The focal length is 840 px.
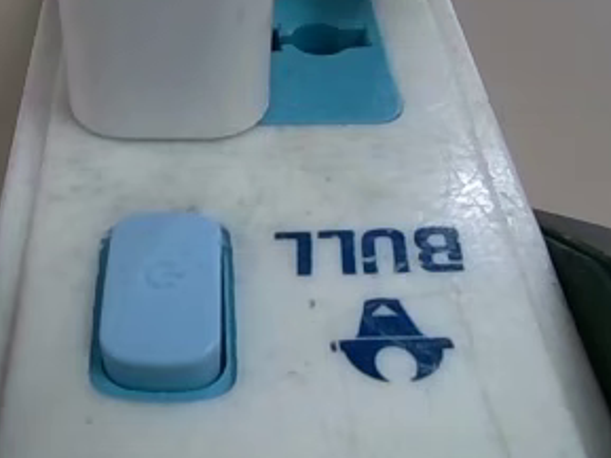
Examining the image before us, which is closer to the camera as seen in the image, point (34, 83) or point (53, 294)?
point (53, 294)

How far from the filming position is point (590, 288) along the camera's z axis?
0.084 m

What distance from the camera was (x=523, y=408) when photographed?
0.248ft

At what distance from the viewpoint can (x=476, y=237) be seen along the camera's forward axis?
0.088m

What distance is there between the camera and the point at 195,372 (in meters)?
0.072

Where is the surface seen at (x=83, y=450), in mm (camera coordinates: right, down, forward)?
(-18, 18, 67)

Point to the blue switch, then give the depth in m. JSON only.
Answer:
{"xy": [163, 298], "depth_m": 0.075}

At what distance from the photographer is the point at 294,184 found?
91 millimetres

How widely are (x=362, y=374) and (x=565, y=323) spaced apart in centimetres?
2.0

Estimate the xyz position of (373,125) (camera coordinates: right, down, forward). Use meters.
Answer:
(0.008, -0.012, 0.098)

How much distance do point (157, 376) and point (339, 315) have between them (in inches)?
0.73

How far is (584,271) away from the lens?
3.36 inches

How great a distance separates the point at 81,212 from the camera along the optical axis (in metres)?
0.085

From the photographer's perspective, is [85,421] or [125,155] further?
[125,155]

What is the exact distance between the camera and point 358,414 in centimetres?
7.4

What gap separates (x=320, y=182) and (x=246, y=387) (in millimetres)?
27
